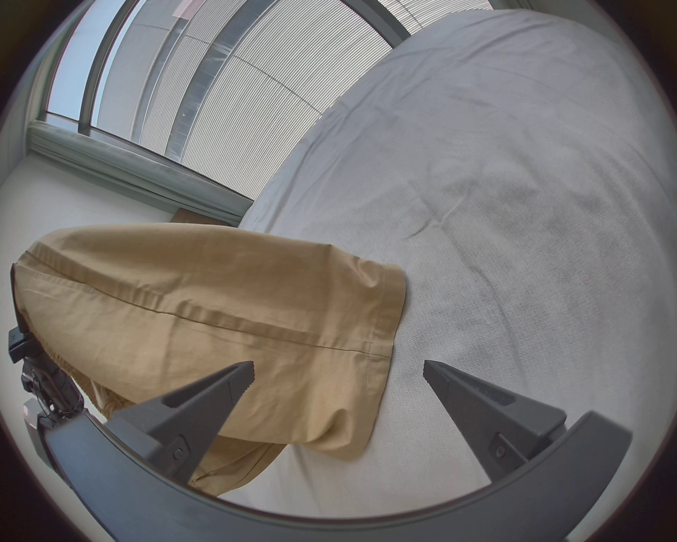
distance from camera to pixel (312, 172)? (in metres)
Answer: 0.468
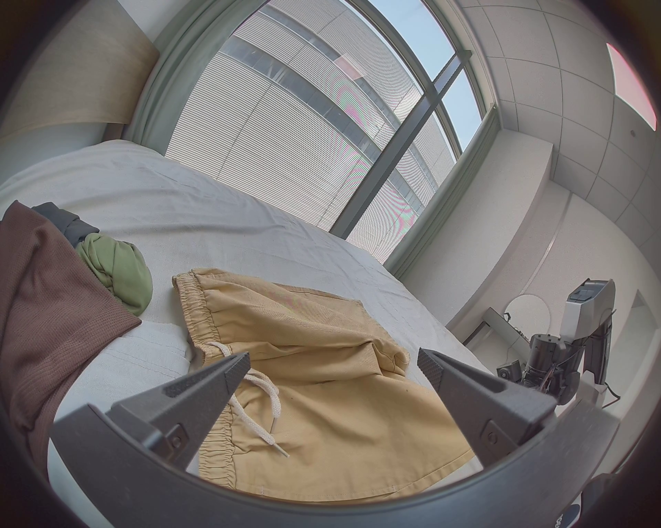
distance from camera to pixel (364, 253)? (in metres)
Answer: 1.441
